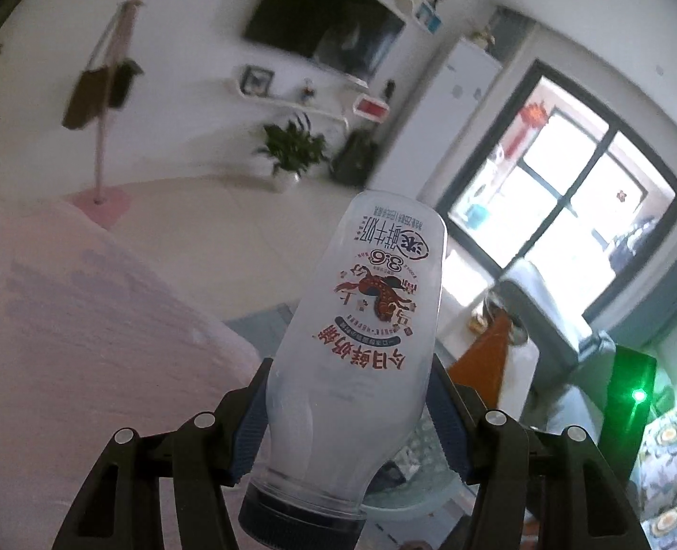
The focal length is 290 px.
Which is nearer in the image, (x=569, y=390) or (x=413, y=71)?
(x=569, y=390)

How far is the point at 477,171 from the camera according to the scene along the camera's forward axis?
8.613ft

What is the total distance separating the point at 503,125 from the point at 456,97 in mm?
725

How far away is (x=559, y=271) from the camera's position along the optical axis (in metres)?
2.343

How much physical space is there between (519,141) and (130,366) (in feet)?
13.123

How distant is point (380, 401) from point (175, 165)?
181.8 cm

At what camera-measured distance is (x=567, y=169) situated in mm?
2303

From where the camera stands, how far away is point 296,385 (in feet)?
0.295

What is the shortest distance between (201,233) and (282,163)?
758mm

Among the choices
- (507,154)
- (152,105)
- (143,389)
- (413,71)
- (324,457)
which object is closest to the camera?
(324,457)

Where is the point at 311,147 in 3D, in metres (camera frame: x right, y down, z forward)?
(-0.176, -0.814, 1.739)

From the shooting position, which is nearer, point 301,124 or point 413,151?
point 301,124

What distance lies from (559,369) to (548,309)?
1.236ft

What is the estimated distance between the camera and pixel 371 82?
191.4 centimetres

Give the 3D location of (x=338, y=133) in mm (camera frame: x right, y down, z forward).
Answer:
(-11, -1116, 2120)

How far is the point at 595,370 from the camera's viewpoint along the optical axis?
1.055 metres

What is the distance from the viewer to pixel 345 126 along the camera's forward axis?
6.859 ft

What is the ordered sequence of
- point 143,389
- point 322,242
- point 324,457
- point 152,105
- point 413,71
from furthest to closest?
point 413,71 → point 322,242 → point 152,105 → point 143,389 → point 324,457

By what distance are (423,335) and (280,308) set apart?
566mm

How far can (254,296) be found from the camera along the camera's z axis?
1180 millimetres

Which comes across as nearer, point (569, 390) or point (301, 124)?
point (569, 390)

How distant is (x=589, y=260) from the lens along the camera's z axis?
6.837ft

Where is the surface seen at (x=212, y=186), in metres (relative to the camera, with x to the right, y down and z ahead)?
(-0.770, -0.547, 1.618)
